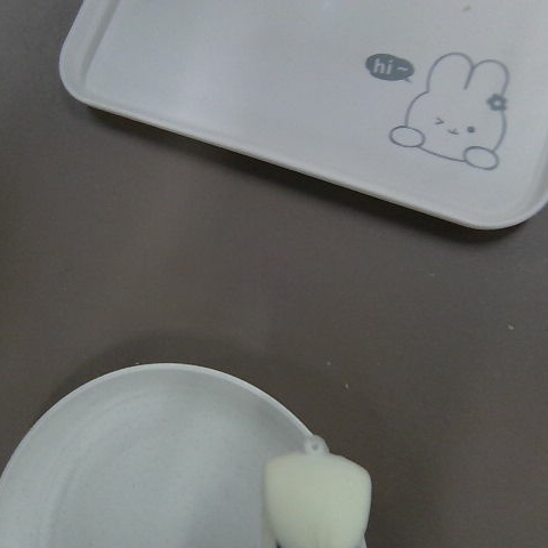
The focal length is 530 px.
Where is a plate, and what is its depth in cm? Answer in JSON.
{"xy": [150, 456], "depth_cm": 28.0}
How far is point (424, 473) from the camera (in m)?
0.257
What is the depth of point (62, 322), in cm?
31.1
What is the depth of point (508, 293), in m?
0.265
